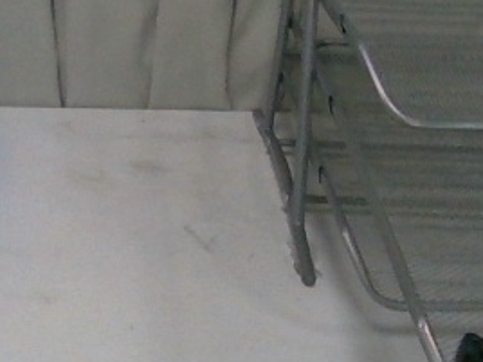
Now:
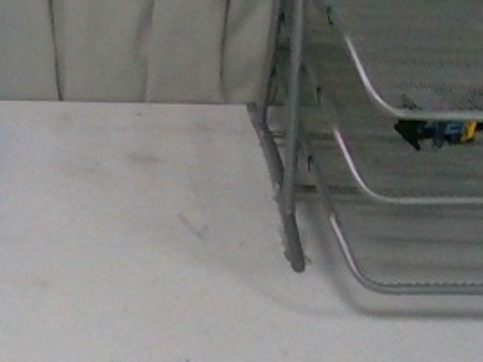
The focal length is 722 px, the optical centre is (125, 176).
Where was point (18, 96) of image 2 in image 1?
[20, 102]
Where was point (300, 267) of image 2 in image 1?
[310, 281]
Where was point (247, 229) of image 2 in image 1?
[255, 241]
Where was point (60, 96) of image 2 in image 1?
[62, 102]
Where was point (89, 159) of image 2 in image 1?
[92, 168]
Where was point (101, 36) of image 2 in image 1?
[105, 42]
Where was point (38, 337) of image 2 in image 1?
[42, 356]
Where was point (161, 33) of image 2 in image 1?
[165, 39]
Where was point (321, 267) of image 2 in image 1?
[333, 281]
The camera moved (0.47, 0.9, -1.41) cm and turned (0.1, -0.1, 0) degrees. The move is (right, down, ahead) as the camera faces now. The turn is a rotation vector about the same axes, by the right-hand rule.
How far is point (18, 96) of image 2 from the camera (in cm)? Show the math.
Same point in image 1: (20, 102)
Lens distortion: small
With the camera's turn undone = (20, 102) rotated by (-0.1, 0.1, 0) degrees = (21, 103)
Shift in y = 103 − 96 = 7 px, too small to triangulate
Depth ≈ 74.9 cm
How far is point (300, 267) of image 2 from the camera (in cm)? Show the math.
Same point in image 1: (310, 281)
Lens distortion: small
With the camera's turn undone = (310, 281) rotated by (-0.1, 0.1, 0) degrees = (311, 282)
Shift in y = 282 − 267 = 15 px
Pixels from centre = 282 − 176 = 106 px
Depth = (focal length × move down − pixels from centre × move ahead) ÷ shift = (722 × 0.9 − 106 × (-1.41)) ÷ 15 = (649.8 − (-149.46)) ÷ 15 = 799.26 ÷ 15 = 53.3 cm
